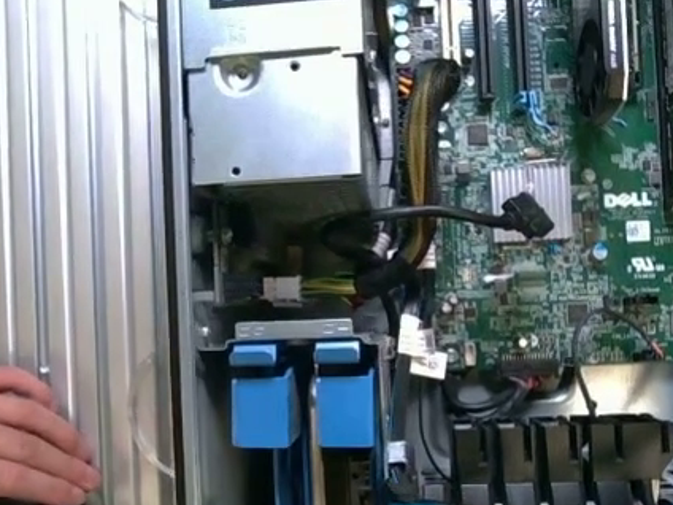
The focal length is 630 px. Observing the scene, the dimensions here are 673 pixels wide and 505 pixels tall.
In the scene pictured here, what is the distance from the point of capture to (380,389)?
231 millimetres

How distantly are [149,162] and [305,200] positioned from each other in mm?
193

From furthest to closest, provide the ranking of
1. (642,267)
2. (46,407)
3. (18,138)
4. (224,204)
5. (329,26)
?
(18,138) > (46,407) > (642,267) > (224,204) > (329,26)

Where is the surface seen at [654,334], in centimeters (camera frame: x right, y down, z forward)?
(18.4, 4.7, 35.4)

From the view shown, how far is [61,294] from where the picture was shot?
16.61 inches

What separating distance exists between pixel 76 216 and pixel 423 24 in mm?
256

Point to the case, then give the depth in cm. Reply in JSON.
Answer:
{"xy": [32, 239], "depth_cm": 42.9}

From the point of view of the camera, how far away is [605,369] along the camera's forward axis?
1.214 feet

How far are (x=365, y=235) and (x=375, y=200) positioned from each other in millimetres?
83

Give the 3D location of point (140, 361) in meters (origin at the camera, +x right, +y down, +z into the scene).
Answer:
(-0.130, 0.072, 0.412)

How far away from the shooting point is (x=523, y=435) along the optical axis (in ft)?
0.93

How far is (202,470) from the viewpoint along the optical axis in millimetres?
227

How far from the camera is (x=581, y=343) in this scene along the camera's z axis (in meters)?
0.36

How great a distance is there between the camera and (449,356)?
362mm

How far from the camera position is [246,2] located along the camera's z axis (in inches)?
9.38

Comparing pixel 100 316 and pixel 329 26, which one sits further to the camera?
pixel 100 316

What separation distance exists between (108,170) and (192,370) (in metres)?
0.25

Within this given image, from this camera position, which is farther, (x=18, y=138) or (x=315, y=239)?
(x=18, y=138)
